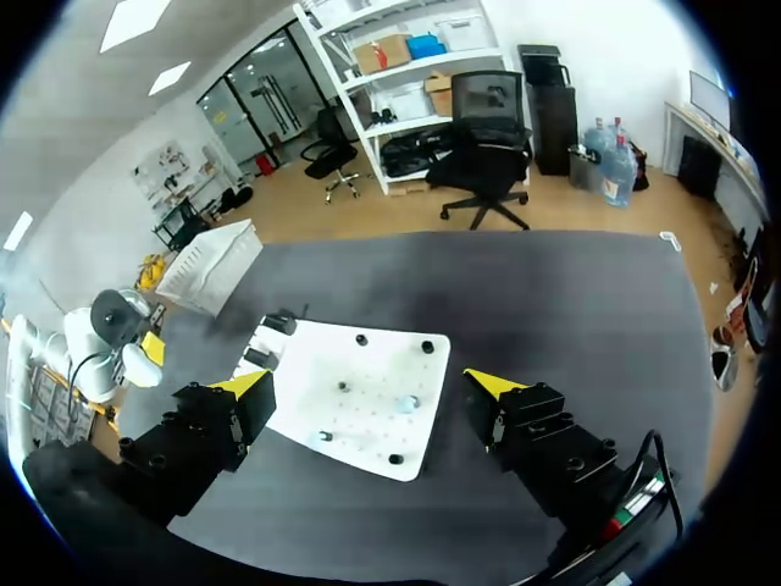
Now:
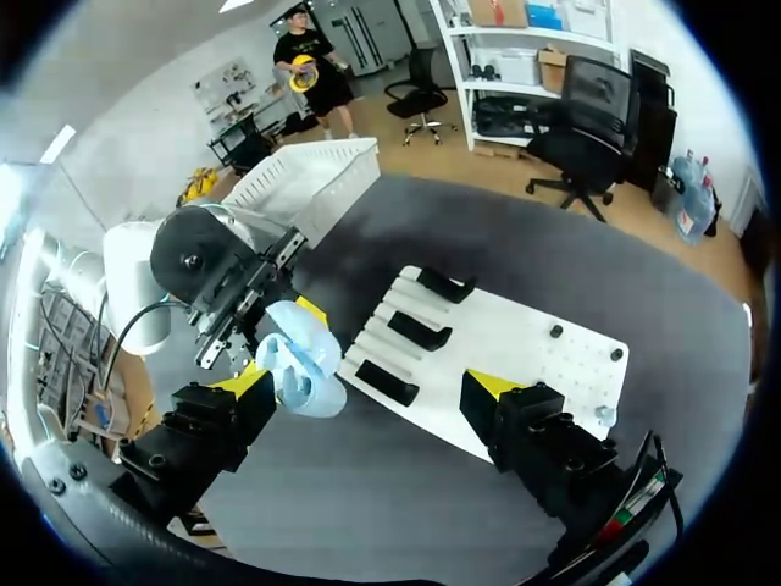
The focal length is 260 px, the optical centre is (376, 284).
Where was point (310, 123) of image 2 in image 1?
[244, 198]
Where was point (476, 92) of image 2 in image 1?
[380, 137]
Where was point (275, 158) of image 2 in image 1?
[192, 244]
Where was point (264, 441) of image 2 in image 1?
hidden
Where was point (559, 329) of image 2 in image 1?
[362, 336]
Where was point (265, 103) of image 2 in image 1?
[200, 183]
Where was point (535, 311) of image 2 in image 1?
[348, 328]
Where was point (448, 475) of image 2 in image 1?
[293, 465]
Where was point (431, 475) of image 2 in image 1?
[282, 466]
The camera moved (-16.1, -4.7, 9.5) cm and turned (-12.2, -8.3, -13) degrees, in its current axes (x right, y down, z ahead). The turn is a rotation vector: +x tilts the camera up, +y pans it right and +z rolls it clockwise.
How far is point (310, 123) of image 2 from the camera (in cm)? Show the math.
Same point in image 1: (244, 198)
Lens distortion: too large to triangulate
Estimated depth ≈ 336.1 cm
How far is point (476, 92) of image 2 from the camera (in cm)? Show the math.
Same point in image 1: (380, 137)
Lens distortion: too large to triangulate
Estimated depth ≈ 152.6 cm
